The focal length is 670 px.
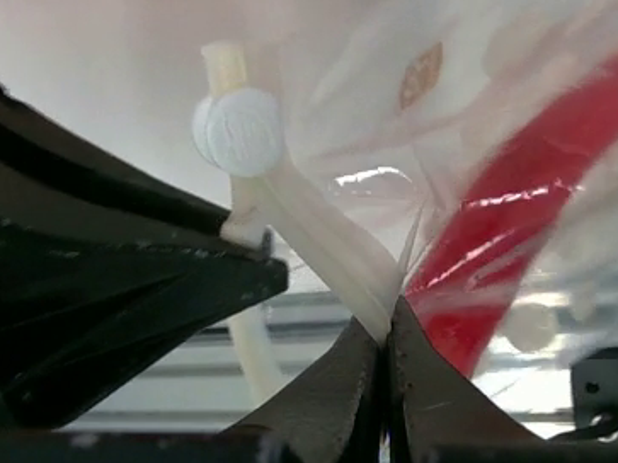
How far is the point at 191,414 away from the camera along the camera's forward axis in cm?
41.4

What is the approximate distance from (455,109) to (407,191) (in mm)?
46

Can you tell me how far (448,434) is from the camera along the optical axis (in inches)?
3.11

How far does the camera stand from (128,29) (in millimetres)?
376

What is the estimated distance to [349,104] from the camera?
33.8 centimetres

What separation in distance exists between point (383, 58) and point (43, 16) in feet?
0.667

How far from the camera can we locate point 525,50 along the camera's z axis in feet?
0.976

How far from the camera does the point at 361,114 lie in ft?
1.103

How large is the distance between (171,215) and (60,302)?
0.038 metres

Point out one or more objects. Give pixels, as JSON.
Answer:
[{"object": "slim glossy red chili pepper", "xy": [583, 120]}, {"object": "crinkly transparent zip-top bag", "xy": [395, 87]}]

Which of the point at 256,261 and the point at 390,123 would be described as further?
the point at 390,123

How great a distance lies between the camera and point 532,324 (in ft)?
0.991

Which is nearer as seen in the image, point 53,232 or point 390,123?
point 53,232

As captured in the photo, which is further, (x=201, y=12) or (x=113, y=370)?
(x=201, y=12)

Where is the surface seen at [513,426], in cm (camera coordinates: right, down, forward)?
(2.6, 2.5, 8.2)

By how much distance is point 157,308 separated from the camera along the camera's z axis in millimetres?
175

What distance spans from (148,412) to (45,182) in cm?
30.8

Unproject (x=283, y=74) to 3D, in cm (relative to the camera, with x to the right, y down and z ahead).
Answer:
(-1.4, -8.2, 34.6)
